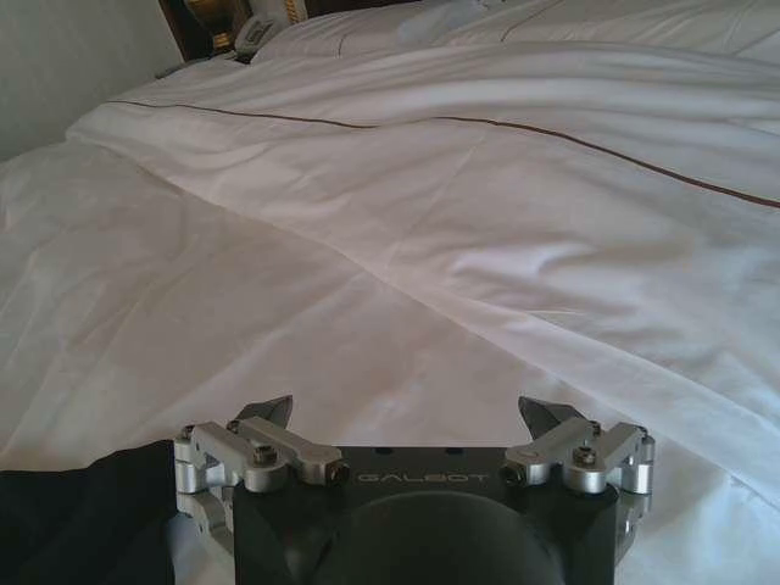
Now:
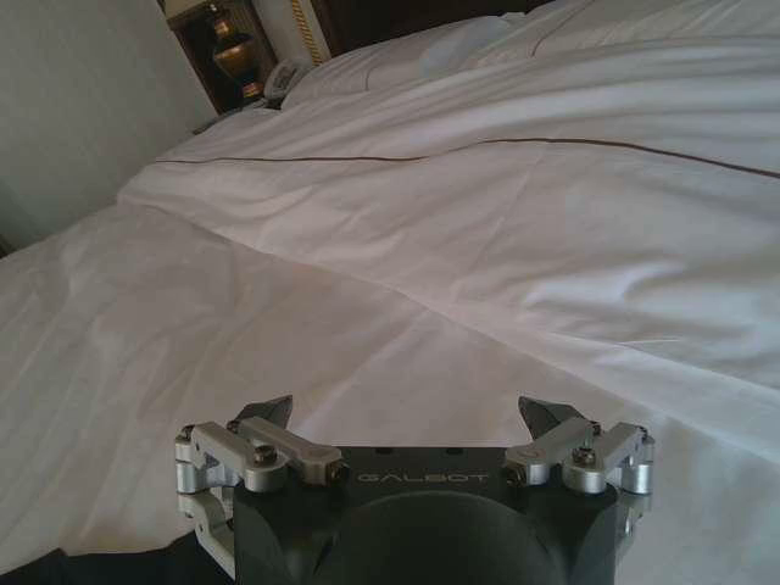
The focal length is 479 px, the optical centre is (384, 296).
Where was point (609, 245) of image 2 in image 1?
[532, 224]
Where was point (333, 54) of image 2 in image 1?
[310, 15]
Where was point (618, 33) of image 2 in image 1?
[581, 32]
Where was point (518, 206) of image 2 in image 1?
[457, 181]
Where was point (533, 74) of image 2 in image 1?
[492, 59]
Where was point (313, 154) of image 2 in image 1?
[274, 111]
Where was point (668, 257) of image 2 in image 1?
[579, 240]
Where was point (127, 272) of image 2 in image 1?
[70, 210]
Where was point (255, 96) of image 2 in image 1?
[225, 47]
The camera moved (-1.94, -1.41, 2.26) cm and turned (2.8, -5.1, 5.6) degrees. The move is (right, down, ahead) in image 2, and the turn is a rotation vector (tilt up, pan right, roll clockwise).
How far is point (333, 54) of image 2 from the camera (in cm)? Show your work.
In image 1: (310, 15)
Lens distortion: small
Without the rotation = (310, 15) rotated by (-2.8, 5.1, -5.6) degrees = (330, 55)
Shift in x = 330 − 333 = -3 px, too small to triangulate
Estimated depth ≈ 192.2 cm
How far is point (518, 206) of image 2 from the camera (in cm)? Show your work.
In image 1: (457, 181)
Lens distortion: small
Without the rotation = (457, 181) rotated by (-2.8, 5.1, -5.6) degrees = (490, 195)
Shift in x = 490 − 518 = -28 px
Pixels from centre = 490 − 384 = 106 px
Depth = (focal length × move right − pixels from centre × move ahead) / shift = (479 × (-1.94) − 106 × 2.26) / (-28) = (-929.26 − 239.56) / (-28) = -1168.82 / (-28) = 41.7 cm
